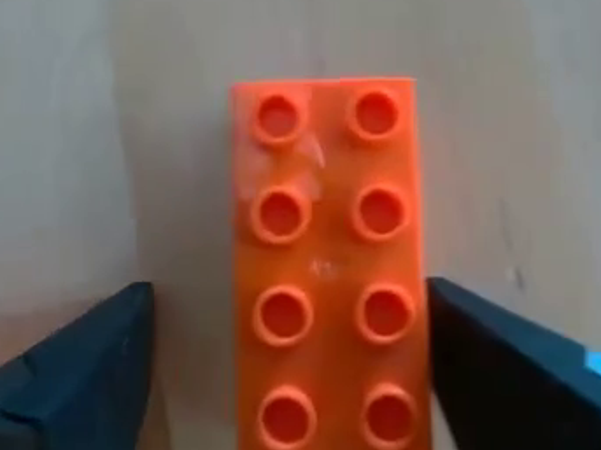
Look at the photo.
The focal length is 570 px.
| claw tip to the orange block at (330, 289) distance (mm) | 23 |
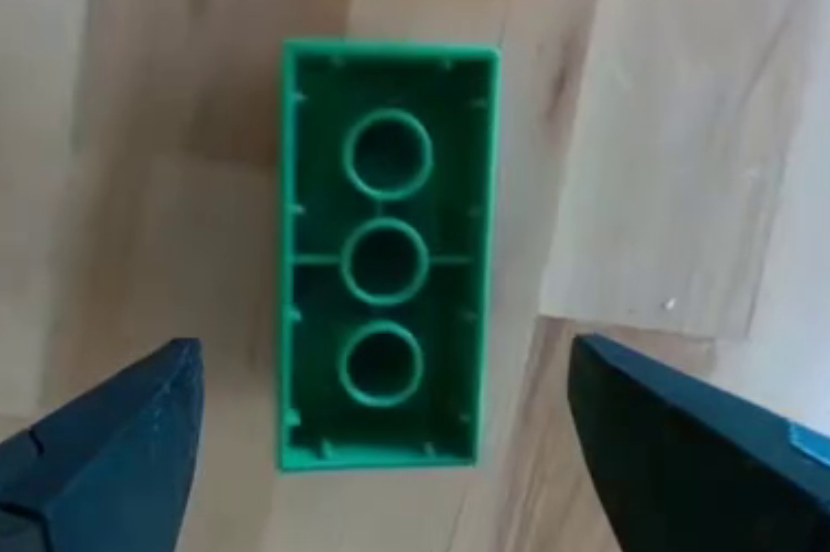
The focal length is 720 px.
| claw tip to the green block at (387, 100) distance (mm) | 40 |
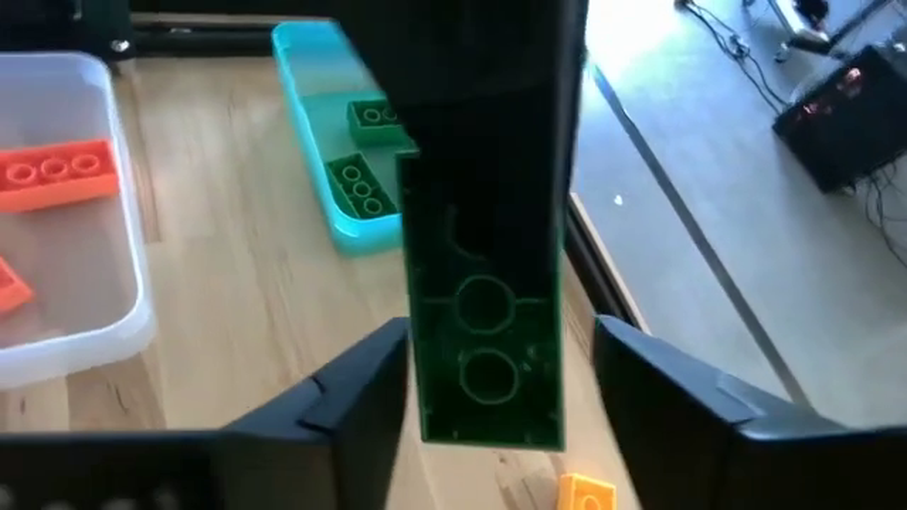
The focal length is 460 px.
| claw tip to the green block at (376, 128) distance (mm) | 313 |
